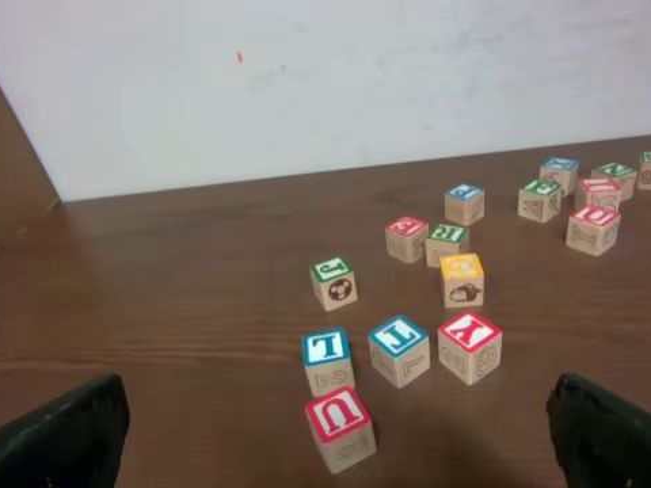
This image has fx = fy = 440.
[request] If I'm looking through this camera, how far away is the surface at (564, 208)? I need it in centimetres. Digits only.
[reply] 43.9
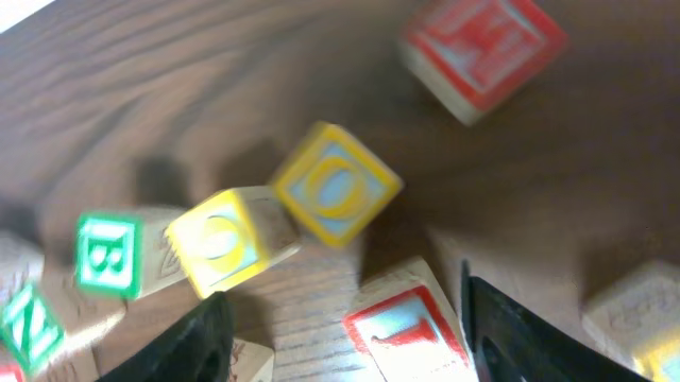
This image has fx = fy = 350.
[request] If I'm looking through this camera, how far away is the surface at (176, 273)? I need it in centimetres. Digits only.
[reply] 14.2
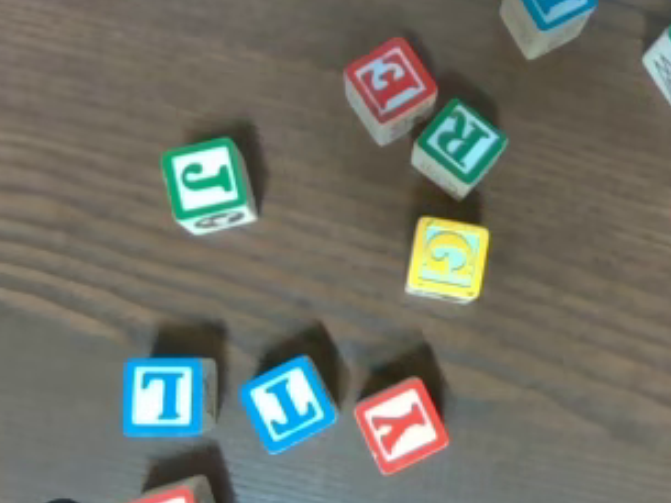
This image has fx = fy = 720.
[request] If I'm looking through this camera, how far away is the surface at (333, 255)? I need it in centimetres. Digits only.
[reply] 32.4
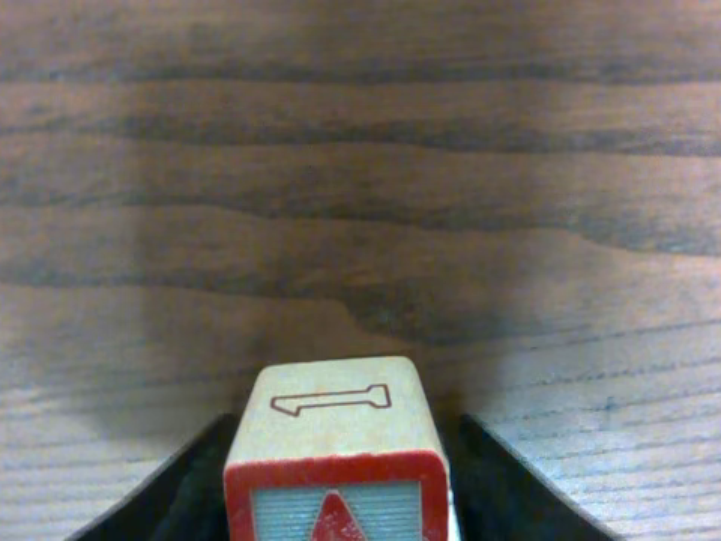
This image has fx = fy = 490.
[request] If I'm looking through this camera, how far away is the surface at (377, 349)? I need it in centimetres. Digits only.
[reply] 9.1
